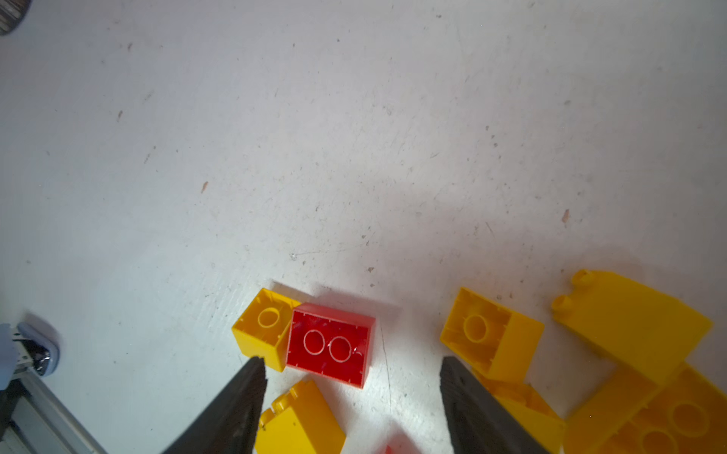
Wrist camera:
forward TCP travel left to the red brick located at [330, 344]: 3.9 centimetres
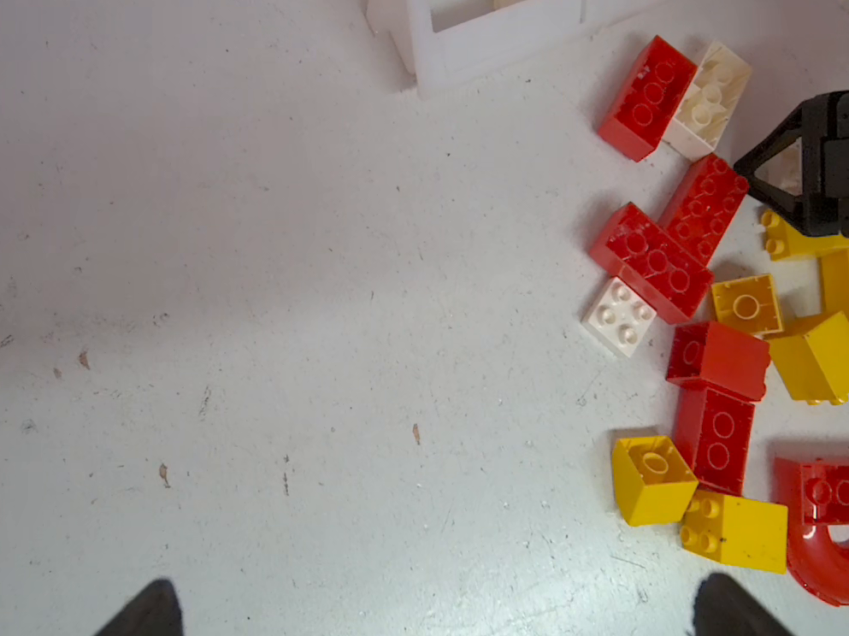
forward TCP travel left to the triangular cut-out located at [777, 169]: 27.1 centimetres
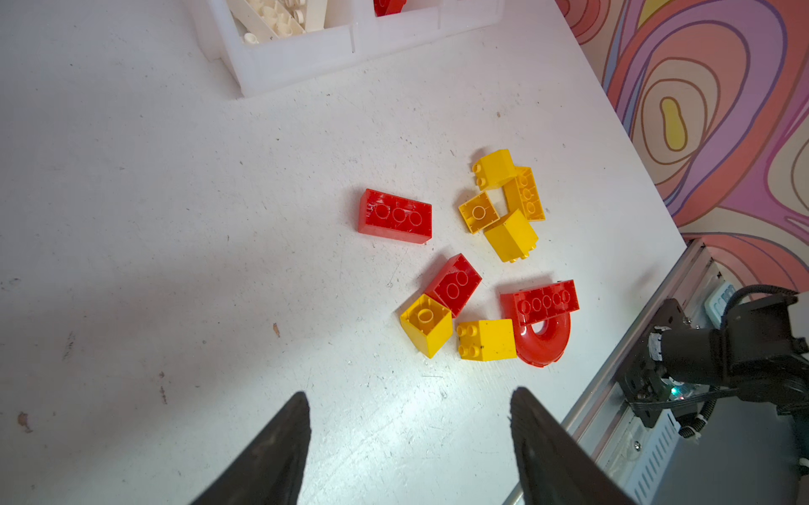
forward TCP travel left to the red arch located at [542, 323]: 18.4 centimetres
